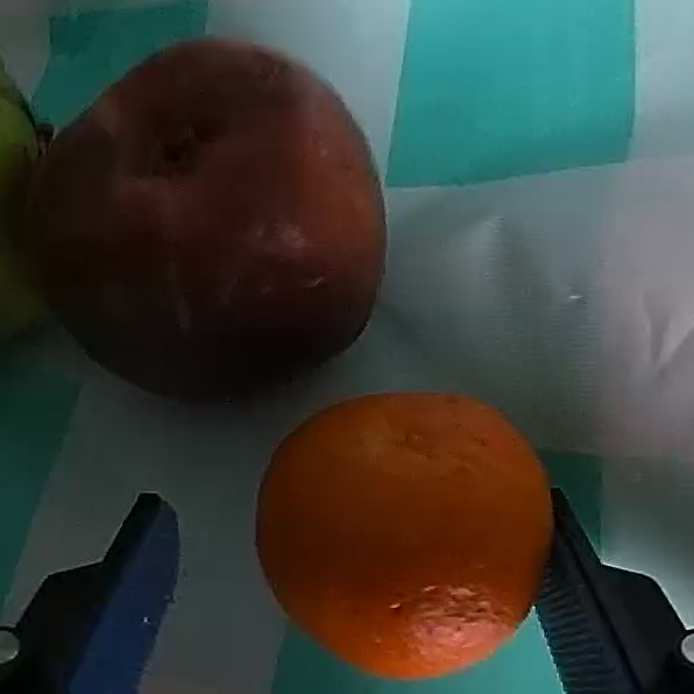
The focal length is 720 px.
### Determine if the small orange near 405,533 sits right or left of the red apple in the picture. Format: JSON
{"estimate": "right"}

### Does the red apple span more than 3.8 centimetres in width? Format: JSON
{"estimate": true}

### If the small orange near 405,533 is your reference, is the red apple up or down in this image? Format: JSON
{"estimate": "up"}

